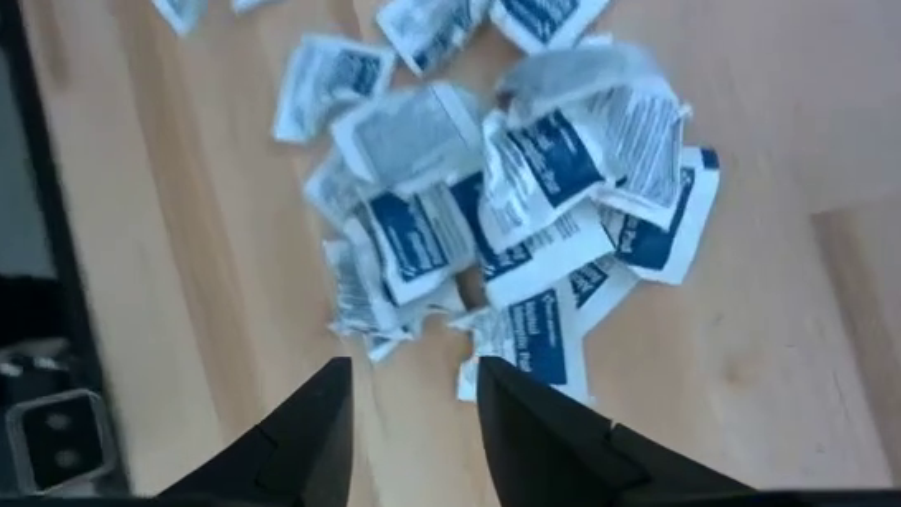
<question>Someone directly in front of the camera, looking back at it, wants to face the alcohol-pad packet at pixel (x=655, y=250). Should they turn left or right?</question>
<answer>Left.</answer>
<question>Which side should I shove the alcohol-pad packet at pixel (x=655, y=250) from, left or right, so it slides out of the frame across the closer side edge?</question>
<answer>Left.</answer>
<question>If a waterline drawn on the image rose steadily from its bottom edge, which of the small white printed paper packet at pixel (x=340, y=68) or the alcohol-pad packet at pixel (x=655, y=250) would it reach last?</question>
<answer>The small white printed paper packet.</answer>
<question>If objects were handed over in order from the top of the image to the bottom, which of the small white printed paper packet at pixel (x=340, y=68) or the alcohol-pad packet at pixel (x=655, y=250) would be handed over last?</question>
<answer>The alcohol-pad packet.</answer>
